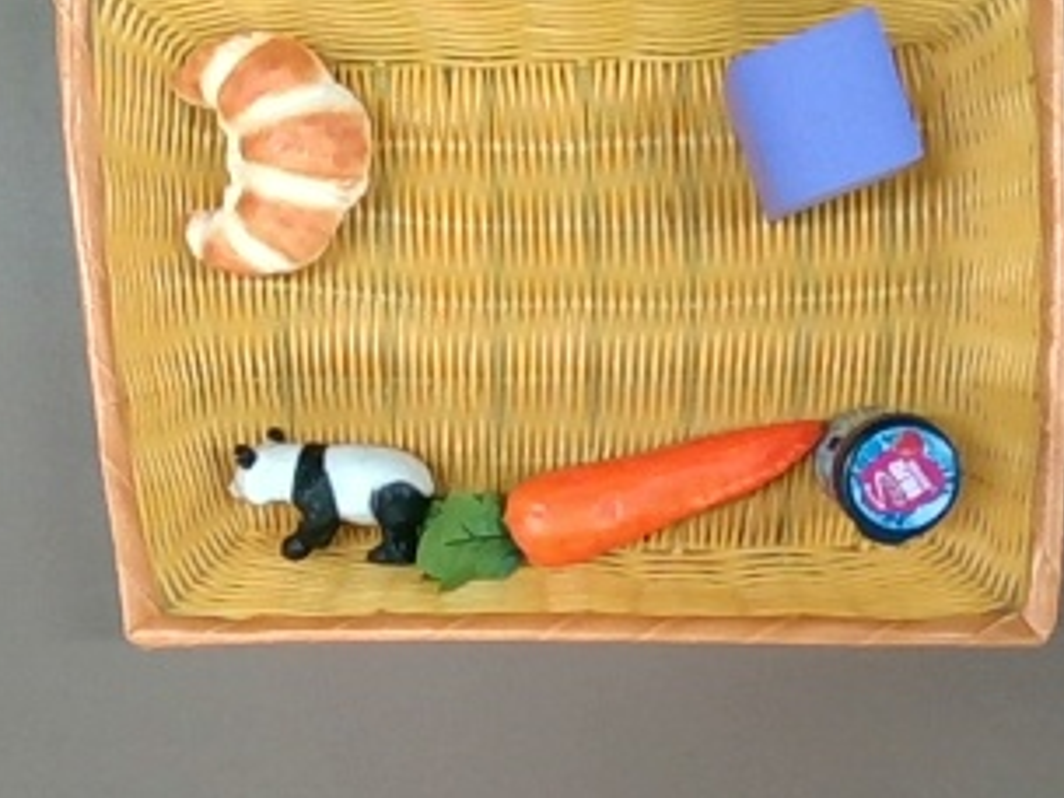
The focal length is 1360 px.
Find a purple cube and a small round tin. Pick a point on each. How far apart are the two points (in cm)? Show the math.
Purple cube: pixel (820, 103), depth ≈ 52.2 cm
Small round tin: pixel (890, 463), depth ≈ 52.6 cm
Difference in the image plane ≈ 14.2 cm
Depth difference = 52.6 - 52.2 = 0.4 cm
Straight-line distance = sqrt(difference in the image plane^2 + depth difference^2) = sqrt(14.2^2 + 0.4^2) = 14.2 cm
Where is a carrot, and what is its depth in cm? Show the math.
Position in the image: (586, 512)
Opposite edges: (510, 530), (802, 457)
Size in the image = sqrt((802 - 510)^2 + (530 - 457)^2) = 301 px
True size ≈ 13.2 cm
Distance from the camera = focal length * true size / size in the image = 1360 * 13.2 / 301 = 59.6 cm
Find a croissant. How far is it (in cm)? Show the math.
Position in the image: (299, 138)
Opposite edges: (267, 31), (284, 272)
Size in the image = sqrt((284 - 267)^2 + (272 - 31)^2) = 242 px
True size ≈ 9.8 cm
Distance from the camera = focal length * true size / size in the image = 1360 * 9.8 / 242 = 55.1 cm
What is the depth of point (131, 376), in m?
0.58
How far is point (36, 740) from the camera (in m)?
0.66
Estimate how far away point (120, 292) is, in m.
0.57
